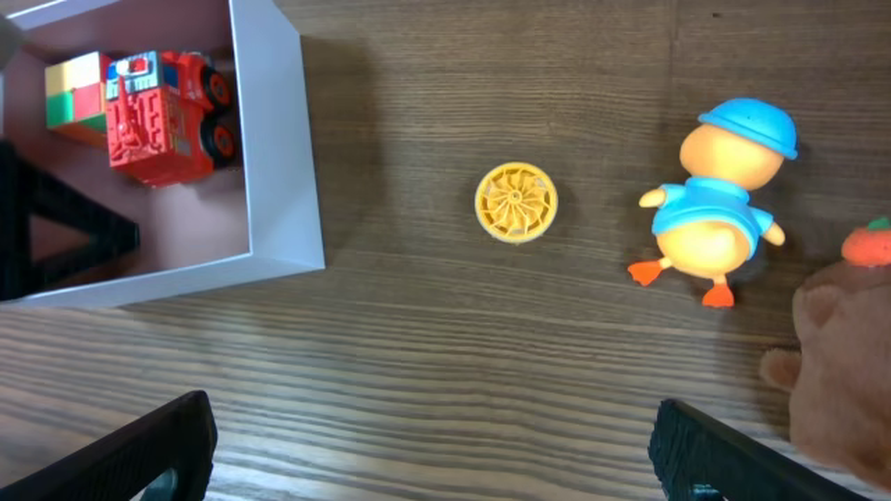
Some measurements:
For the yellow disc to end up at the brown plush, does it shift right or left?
right
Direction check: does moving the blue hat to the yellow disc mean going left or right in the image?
left
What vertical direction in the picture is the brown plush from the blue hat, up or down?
down
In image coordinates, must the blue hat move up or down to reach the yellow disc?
down
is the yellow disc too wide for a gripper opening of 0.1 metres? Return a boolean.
false
